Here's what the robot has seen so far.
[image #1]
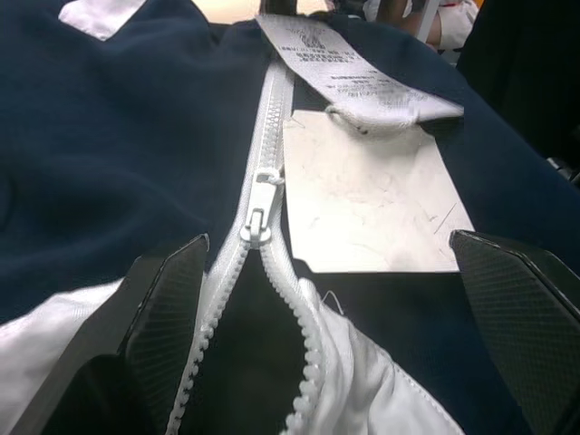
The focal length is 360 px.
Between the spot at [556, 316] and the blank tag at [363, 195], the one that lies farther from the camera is the blank tag at [363, 195].
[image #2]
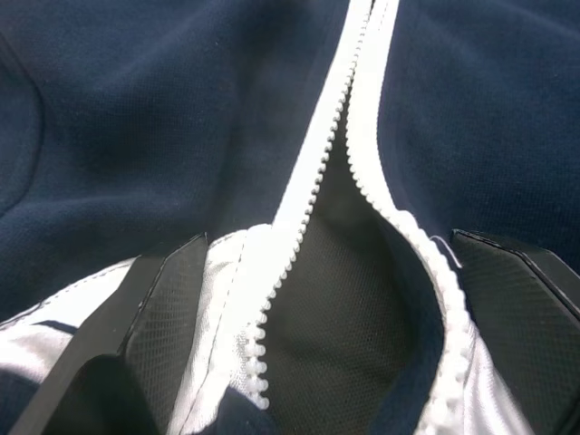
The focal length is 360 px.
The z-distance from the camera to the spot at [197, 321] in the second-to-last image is 9.3 cm.
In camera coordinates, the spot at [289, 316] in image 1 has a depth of 9.7 cm.
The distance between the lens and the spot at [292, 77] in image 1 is 18.4 cm.
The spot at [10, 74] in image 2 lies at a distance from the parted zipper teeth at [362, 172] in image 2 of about 10.7 cm.
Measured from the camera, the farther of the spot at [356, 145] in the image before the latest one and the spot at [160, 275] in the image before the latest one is the spot at [356, 145] in the image before the latest one.
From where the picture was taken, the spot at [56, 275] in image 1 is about 9.6 cm away.
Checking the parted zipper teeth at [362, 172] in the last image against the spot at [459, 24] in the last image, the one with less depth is the parted zipper teeth at [362, 172] in the last image.
